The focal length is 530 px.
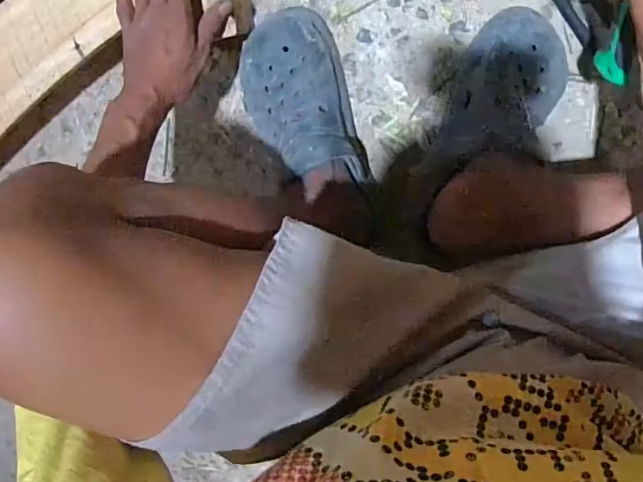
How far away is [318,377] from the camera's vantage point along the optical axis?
0.343m

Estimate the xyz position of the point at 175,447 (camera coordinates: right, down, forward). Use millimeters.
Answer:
(-94, 118, 290)

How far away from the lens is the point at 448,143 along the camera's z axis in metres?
0.540

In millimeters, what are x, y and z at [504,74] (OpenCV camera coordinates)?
(175, -166, 485)

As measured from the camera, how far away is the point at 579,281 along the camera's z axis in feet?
1.384

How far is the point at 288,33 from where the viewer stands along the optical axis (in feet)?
1.749

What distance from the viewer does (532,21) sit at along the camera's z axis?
1.574ft

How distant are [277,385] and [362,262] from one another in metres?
0.117

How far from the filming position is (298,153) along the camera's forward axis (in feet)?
1.736

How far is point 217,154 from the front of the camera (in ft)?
2.176

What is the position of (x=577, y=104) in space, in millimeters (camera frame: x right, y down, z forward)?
(294, -163, 557)

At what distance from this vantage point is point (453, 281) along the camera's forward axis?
0.433 metres

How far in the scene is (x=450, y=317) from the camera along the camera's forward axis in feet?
1.392
